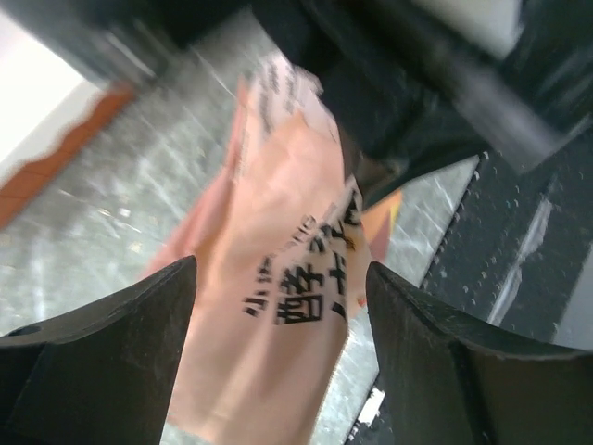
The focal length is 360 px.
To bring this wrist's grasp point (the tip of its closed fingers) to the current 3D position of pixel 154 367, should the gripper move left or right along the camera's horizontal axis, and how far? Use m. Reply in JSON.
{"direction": "left", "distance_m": 0.035}

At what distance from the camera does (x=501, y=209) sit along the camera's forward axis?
311 millimetres

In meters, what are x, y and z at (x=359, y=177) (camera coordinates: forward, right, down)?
(0.147, 0.026, -0.019)

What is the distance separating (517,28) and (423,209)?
0.269 metres

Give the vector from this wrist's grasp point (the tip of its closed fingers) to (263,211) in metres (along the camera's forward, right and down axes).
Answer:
(0.049, -0.011, -0.025)

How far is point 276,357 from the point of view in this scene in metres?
0.138

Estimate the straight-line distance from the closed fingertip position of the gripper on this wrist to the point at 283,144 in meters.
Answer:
0.095

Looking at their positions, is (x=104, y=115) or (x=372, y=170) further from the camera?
(x=104, y=115)

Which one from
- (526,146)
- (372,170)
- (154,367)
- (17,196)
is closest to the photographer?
(526,146)

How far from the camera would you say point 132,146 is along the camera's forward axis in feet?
1.046

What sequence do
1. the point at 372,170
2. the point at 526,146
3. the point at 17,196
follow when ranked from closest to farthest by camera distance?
the point at 526,146, the point at 372,170, the point at 17,196

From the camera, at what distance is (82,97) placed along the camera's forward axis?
0.726 ft

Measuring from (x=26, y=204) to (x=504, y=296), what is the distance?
0.420 metres

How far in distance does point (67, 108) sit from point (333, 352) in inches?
8.30

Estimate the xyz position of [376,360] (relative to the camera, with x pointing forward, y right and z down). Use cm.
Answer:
(30.3, 6.8, 11.3)

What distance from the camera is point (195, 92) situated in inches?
12.73

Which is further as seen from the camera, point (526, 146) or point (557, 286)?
point (557, 286)

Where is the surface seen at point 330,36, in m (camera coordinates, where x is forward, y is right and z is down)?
(0.075, 0.007, -0.039)

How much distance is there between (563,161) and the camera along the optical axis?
31.4 centimetres

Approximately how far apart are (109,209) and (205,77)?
14.5 cm

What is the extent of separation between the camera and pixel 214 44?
0.327 m

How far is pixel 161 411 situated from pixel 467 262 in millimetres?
273

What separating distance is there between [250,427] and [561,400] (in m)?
0.115

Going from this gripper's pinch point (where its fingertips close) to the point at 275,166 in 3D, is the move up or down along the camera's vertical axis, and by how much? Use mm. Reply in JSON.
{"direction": "up", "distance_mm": 52}

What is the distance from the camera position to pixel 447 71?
0.062m

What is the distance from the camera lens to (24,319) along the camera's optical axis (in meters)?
0.306

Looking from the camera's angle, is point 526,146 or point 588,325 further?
point 588,325
